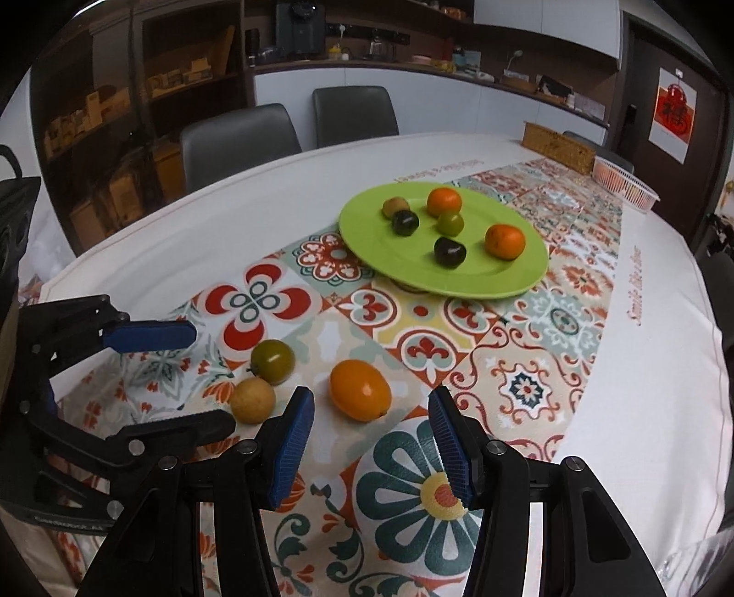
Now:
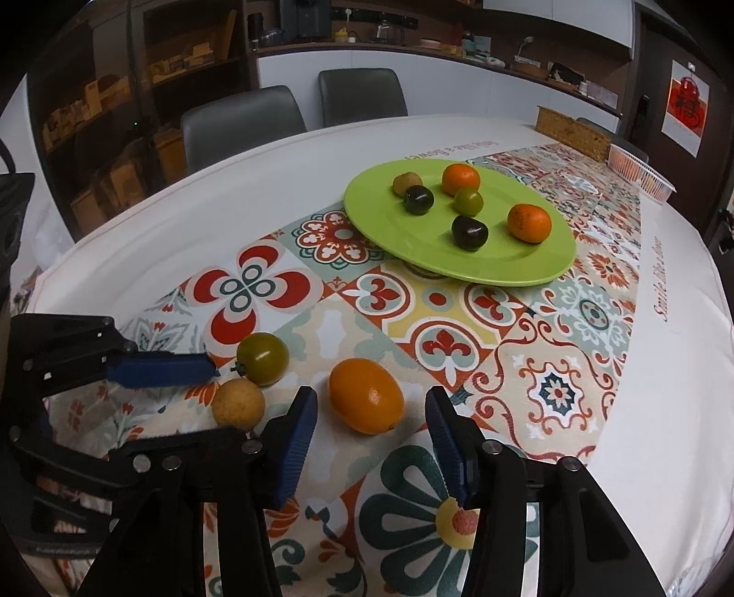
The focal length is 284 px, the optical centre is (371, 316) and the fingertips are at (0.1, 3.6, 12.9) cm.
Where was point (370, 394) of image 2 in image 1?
[365, 389]
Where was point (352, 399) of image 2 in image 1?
[350, 392]
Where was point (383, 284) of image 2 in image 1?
[374, 298]
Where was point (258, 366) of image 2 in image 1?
[270, 367]
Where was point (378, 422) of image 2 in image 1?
[371, 412]
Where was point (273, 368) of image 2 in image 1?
[282, 369]
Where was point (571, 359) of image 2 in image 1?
[540, 361]
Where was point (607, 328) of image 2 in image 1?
[576, 333]
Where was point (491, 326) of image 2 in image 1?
[467, 333]
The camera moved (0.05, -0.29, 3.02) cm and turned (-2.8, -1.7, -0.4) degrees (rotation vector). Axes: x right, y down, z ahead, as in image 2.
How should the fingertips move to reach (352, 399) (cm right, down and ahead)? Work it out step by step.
Match in image 1: (350, 392)
Lens distortion: small
With the camera's turn undone = (350, 392) rotated by (2.8, 1.7, 0.4) degrees = (358, 377)
Disparity in y = 377 - 399 = -22 px
Pixels from centre = 377 - 316 = 61 px
Depth = (focal length * move down - pixels from centre * move ahead) / disparity = (284 * (-0.29) - 61 * 3.02) / (-22) = (-82.36 - 184.22) / (-22) = -266.58 / (-22) = 12.1 cm
Right of the camera ~ -0.8 cm
Down from the camera ~ 3.7 cm
From the fingertips = (right, down, depth) - fingertips = (-0.8, 3.7, 12.1) - (0.1, 3.6, 12.9) = (-0.9, 0.1, -0.8) cm
Between the fingers? yes
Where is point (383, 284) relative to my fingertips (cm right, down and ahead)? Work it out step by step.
Match in image 1: (374, 298)
Lens distortion: small
With the camera's turn undone = (374, 298) rotated by (2.8, 1.7, 0.4) degrees = (383, 284)
Disparity in x = 383 - 383 = 0 px, too small to triangulate
Depth ~ 18.9 cm
Right of the camera = (x - centre x) * depth / focal length = (383 - 371) * 18.9 / 284 = 0.8 cm
Down from the camera = (y - centre y) * depth / focal length = (284 - 316) * 18.9 / 284 = -2.1 cm
From the fingertips = (right, down, depth) - fingertips = (0.8, -2.1, 18.9) - (0.1, 3.6, 12.9) = (0.7, -5.7, 6.0) cm
Between the fingers? no
